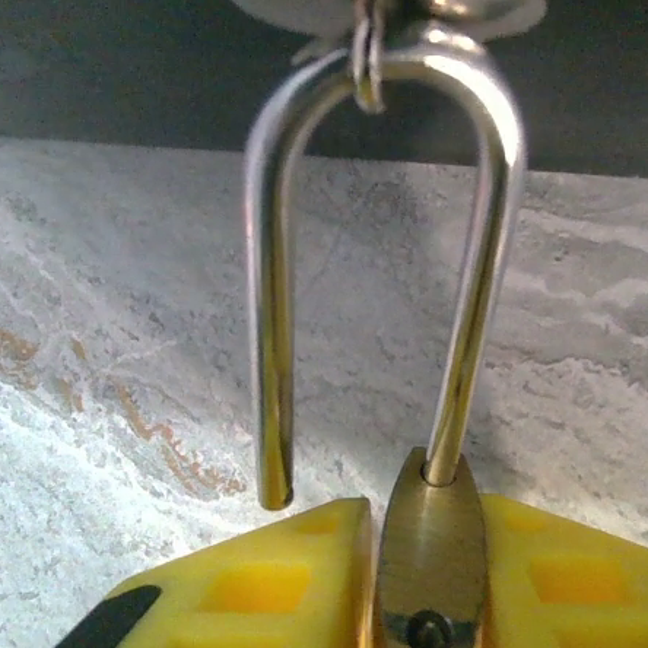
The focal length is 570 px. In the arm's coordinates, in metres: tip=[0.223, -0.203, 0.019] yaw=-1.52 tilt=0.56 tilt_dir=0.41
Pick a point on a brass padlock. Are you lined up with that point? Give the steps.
Brass padlock: at (432, 564)
Going straight down, the gripper lands at: (415, 528)
Offset right in the picture ≈ 0.007 m
Offset up in the picture ≈ 0.002 m
Picture right, in the arm's axes = (cos(yaw), sin(yaw)) = (cos(-1.52), sin(-1.52)) = (0.051, -0.999)
Picture up, in the arm's axes = (-sin(yaw), cos(yaw)) = (0.999, 0.051)
Move = offset right × picture right + offset up × picture up = 0.007 × (0.051, -0.999) + 0.002 × (0.999, 0.051) = (0.002, -0.007) m
New position = tip + move = (0.223, -0.203) + (0.002, -0.007) = (0.225, -0.210) m
Length of the move = √(0.002² + (-0.007)²) = 0.007 m
Lined up (within 0.02 m)? 0.007 < 0.02, so yes
